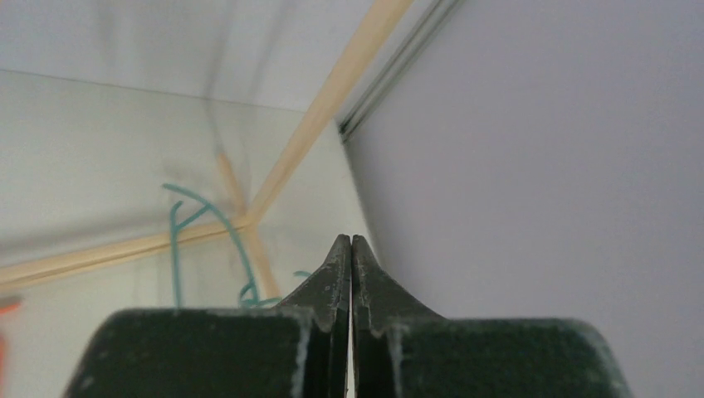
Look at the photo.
**Find the depth of pixel (489,280).
(1) 1.101 metres
(2) 0.549 metres**
2

**Can you see whether pixel (657,61) or pixel (19,136) is farther from the camera?
(1) pixel (657,61)
(2) pixel (19,136)**
2

**depth from camera for pixel (124,270)
(1) 1.036 metres
(2) 2.259 metres
(3) 4.929 metres
(4) 0.475 metres**
4

**Tell me whether pixel (499,243) is closer to the camera than pixel (40,334).
(1) Yes
(2) No**
2

**Let me know the depth of pixel (341,131).
(1) 0.461 metres
(2) 0.854 metres
(3) 0.249 metres
(4) 0.135 metres**
2

**Can you measure pixel (40,334) to pixel (19,136)?
(1) 0.463 metres
(2) 0.274 metres**
2

